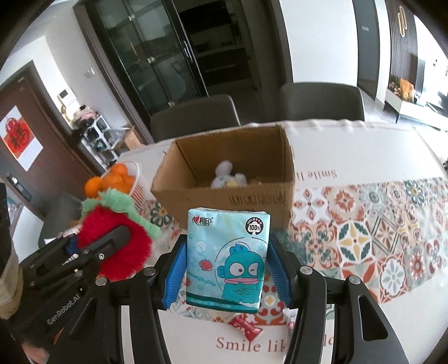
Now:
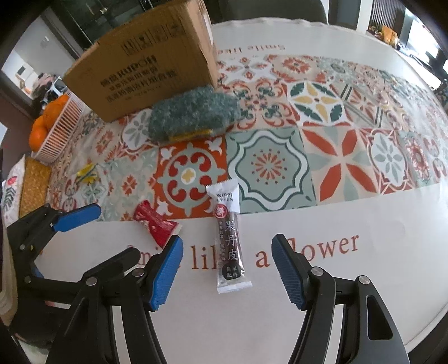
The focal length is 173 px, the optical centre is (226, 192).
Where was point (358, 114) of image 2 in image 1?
[380, 247]
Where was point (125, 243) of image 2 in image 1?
[217, 335]
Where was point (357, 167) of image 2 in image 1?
[370, 290]
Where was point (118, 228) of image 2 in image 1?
[210, 325]
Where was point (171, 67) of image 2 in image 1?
hidden
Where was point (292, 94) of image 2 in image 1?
[339, 238]
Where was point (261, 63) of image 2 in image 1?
[320, 199]
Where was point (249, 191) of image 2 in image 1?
hidden
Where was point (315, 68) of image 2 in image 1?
[358, 201]
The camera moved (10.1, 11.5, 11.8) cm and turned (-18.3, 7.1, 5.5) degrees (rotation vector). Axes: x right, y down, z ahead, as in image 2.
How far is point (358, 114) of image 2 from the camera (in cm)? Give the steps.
Match in image 1: (380, 247)
Lens distortion: too large to triangulate
Depth by eye ≈ 18.1 cm
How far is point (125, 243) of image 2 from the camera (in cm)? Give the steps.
Match in image 1: (217, 335)
Lens distortion: too large to triangulate
Depth by eye ≈ 19.0 cm
